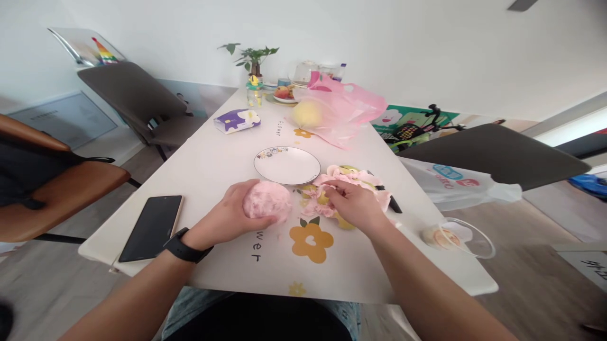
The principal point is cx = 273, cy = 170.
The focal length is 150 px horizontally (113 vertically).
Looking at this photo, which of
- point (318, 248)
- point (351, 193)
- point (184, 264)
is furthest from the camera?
point (318, 248)

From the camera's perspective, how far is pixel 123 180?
76.2 cm

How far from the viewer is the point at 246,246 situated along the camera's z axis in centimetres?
30.0

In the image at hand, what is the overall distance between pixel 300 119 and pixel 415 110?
1237mm

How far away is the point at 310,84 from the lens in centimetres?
64.9

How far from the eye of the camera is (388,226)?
238mm

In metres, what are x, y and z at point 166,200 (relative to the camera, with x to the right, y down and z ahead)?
(-0.255, 0.095, 0.352)

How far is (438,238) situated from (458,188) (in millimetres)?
482

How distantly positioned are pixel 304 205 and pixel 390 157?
0.47 meters

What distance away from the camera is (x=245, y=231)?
0.772ft

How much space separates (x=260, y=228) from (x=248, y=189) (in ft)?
0.29

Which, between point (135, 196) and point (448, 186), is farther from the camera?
point (448, 186)

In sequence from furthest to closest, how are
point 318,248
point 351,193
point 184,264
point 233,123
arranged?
1. point 233,123
2. point 318,248
3. point 351,193
4. point 184,264

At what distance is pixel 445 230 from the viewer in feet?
1.07

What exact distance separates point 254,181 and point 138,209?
11.26 inches

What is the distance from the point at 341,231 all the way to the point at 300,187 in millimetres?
170

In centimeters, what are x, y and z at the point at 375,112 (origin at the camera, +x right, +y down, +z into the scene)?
(32.6, -24.9, 46.8)

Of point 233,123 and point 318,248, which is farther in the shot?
point 233,123

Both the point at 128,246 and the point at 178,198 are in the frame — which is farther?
the point at 178,198

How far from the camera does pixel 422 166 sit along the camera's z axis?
0.70m

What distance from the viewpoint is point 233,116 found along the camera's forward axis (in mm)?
581

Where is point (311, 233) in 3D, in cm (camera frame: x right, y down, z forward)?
(8.7, 18.6, 33.1)

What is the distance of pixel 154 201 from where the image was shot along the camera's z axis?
0.35 m
